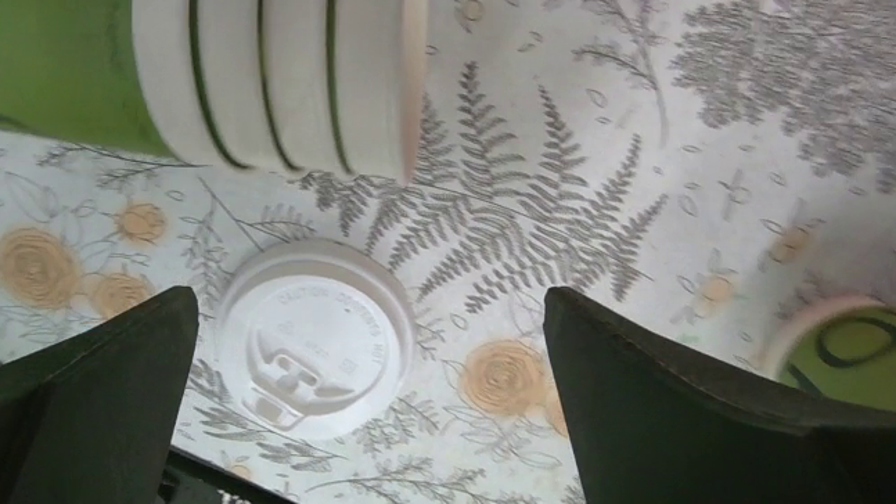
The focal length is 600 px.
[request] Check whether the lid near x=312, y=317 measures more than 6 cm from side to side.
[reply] yes
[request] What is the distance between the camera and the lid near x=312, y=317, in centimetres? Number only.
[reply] 24
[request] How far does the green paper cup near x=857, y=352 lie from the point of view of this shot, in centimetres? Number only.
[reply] 22
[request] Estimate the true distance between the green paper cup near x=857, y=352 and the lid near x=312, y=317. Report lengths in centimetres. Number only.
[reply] 21
